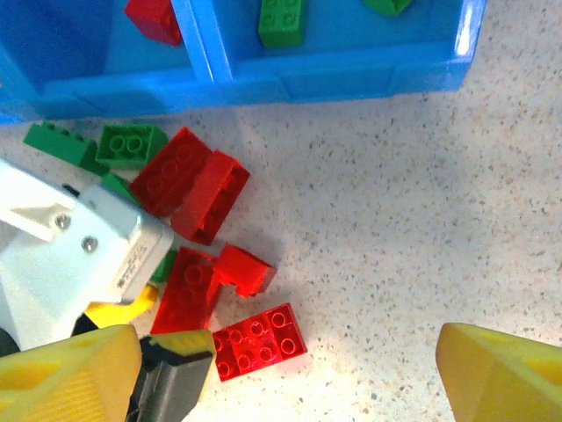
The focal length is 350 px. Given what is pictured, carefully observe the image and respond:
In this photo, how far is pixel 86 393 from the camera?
2.74 inches

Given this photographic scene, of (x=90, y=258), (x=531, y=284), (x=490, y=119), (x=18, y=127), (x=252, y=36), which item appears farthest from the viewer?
(x=18, y=127)

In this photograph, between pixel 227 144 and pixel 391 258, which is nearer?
pixel 391 258

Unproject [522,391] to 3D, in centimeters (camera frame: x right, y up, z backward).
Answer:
(4.4, -3.2, -6.2)

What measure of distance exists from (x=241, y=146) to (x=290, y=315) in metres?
0.13

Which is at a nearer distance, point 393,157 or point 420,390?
point 420,390

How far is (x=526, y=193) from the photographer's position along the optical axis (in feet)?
0.72

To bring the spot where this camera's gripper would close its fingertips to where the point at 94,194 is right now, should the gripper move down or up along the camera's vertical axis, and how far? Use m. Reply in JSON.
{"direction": "up", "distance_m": 0.043}

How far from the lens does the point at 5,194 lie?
130 millimetres

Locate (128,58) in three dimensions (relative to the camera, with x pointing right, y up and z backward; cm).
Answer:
(-13.9, 14.2, -30.9)

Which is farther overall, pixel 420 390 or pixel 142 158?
pixel 142 158

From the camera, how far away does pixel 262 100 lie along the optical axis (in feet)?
0.79

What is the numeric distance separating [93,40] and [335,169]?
247 mm

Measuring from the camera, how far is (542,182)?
217 millimetres

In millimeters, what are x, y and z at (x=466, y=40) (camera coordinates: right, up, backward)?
(98, 92, -181)

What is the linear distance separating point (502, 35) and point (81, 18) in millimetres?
338

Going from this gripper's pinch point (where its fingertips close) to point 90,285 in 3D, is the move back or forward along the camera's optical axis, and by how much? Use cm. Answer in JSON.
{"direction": "forward", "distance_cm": 4.3}

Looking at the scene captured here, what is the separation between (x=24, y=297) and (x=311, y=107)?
0.697 feet

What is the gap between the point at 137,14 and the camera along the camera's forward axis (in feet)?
0.90

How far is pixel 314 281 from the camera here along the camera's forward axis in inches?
9.33

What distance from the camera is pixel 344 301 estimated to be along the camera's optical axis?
0.23m

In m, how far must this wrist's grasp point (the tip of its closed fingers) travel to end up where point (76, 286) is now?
0.09

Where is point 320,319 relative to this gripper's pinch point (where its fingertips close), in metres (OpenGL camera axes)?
(0.024, -0.036, -0.138)

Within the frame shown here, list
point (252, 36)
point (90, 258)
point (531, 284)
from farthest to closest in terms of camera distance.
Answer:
point (252, 36)
point (531, 284)
point (90, 258)

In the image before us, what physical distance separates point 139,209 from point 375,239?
0.15m

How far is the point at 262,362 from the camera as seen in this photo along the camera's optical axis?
0.21 meters

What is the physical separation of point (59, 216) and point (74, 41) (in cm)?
22.3
